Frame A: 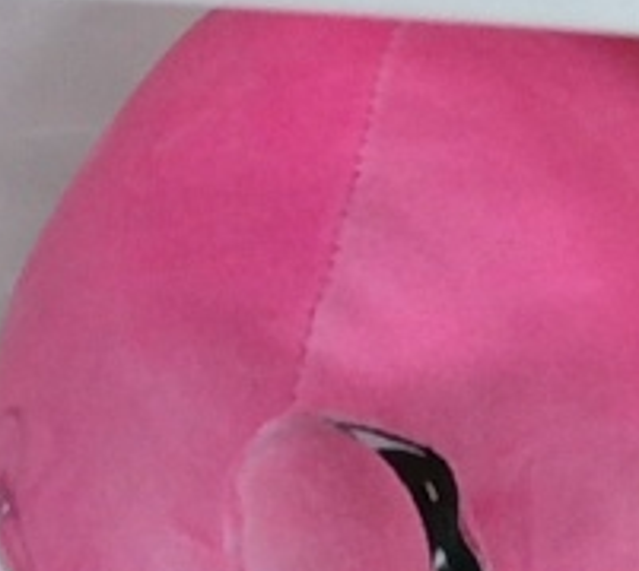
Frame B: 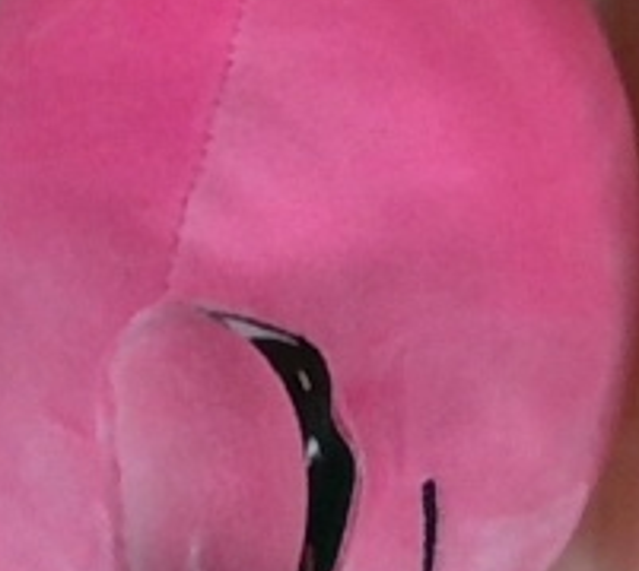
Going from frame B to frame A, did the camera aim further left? yes
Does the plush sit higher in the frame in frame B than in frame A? yes
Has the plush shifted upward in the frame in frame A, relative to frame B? no
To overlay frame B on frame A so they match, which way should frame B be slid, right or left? right
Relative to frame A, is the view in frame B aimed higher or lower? lower
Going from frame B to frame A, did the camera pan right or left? left
